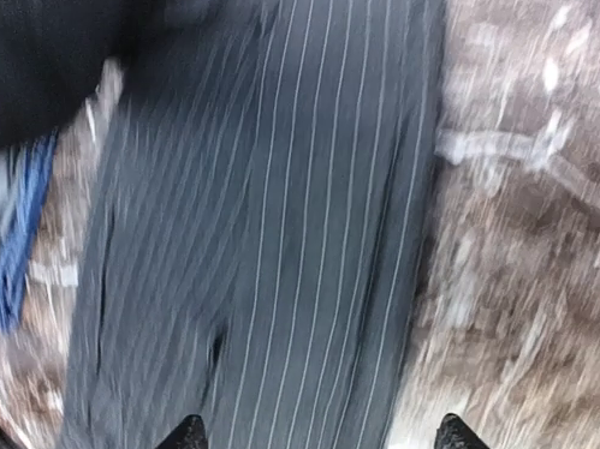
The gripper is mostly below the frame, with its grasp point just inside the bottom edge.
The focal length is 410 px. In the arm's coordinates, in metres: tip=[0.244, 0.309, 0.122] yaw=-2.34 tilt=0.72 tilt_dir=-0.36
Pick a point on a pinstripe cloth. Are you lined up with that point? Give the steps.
Pinstripe cloth: at (247, 295)
Spot straight below the gripper: (394, 375)
Gap right in the image ≈ -0.079 m
Gap up in the image ≈ 0.040 m
Image right, in the arm's axes = (cos(yaw), sin(yaw)) = (cos(-2.34), sin(-2.34)) = (-0.696, -0.718)
Image up, in the arm's axes = (-sin(yaw), cos(yaw)) = (0.718, -0.696)
Move = gap right · image right + gap up · image up = -0.079 · (-0.696, -0.718) + 0.040 · (0.718, -0.696) = (0.084, 0.029) m
New position = tip + move = (0.244, 0.309) + (0.084, 0.029) = (0.328, 0.338) m
Length of the move = √(0.084² + 0.029²) = 0.089 m
Lined up (within 0.02 m)? 0.089 ≥ 0.02, so no
